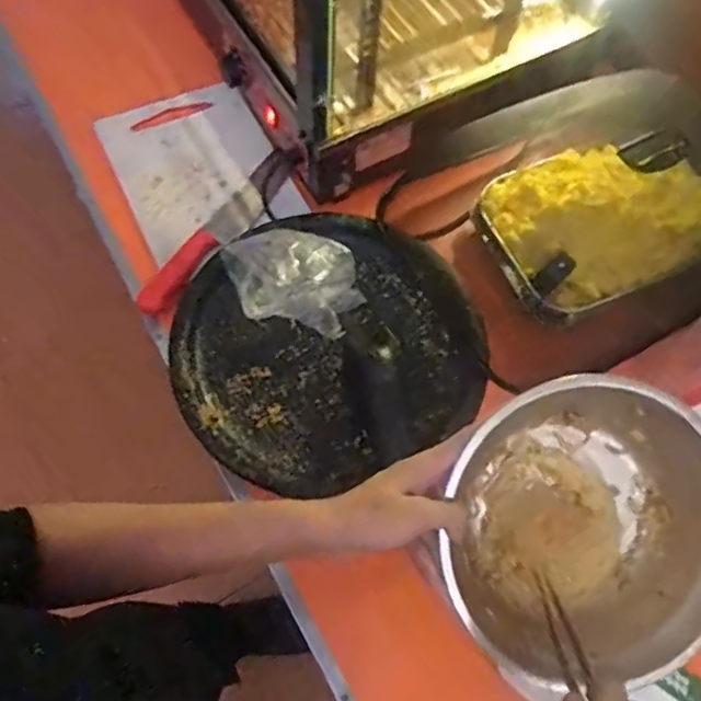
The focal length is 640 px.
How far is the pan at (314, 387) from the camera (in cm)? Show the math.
Opposite edges: (169, 377), (486, 377)
Physical size ≈ 35.5 cm
Size in the image = 486 − 169 = 317 px
Depth = focal length × physical size / size in the image = 640 × 35.5 / 317 = 71.7 cm
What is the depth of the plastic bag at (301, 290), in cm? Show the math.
Opposite edges: (222, 262), (364, 298)
Physical size ≈ 16.4 cm
Size in the image = √((364 − 222)² + (298 − 262)²) = 146 px
Depth = focal length × physical size / size in the image = 640 × 16.4 / 146 = 71.9 cm
